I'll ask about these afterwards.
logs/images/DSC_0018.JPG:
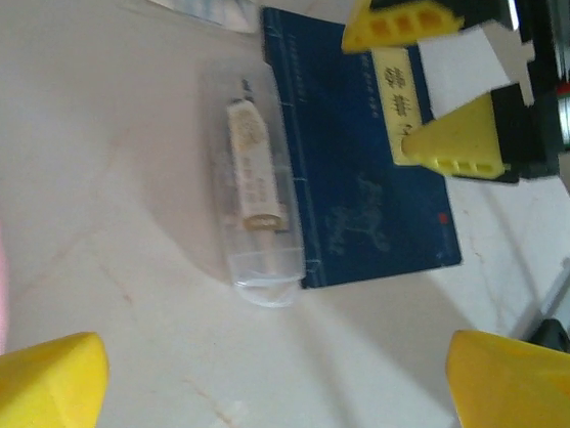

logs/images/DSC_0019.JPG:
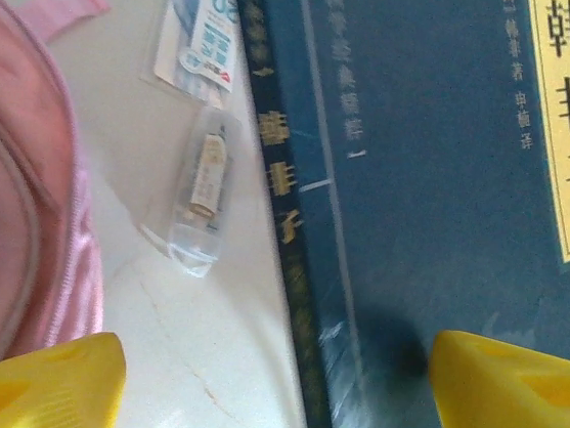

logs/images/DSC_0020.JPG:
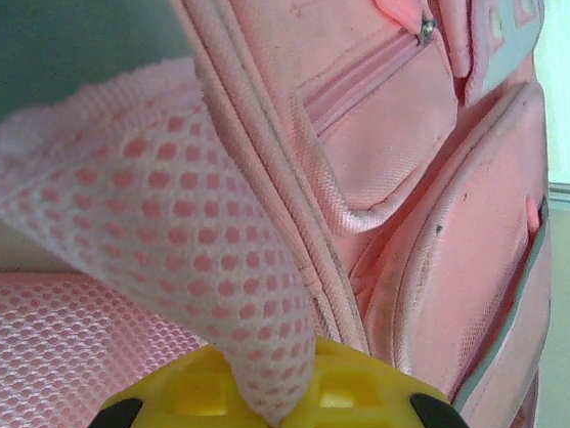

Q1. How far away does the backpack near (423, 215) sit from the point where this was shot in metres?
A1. 0.169m

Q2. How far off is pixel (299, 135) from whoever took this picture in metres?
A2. 0.115m

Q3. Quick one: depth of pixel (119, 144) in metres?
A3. 0.055m

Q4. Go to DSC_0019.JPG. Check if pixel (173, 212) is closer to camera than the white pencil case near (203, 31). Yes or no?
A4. yes

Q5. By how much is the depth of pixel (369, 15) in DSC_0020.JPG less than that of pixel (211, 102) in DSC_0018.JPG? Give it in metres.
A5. 0.088m

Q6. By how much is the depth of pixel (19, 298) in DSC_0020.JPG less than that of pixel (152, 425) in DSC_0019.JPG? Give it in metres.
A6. 0.158m

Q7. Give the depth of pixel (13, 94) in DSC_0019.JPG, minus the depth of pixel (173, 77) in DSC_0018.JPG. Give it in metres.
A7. -0.036m

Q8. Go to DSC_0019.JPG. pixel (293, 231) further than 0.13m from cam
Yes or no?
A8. no

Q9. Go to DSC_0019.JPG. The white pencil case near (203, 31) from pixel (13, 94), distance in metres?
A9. 0.218m

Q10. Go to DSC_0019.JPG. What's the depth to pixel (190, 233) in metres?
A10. 0.305m

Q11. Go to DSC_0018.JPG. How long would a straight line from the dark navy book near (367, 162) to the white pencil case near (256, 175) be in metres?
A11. 0.091m

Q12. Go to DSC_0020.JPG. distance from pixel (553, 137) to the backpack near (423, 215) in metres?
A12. 0.687m

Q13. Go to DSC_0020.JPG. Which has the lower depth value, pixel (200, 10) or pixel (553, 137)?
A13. pixel (200, 10)

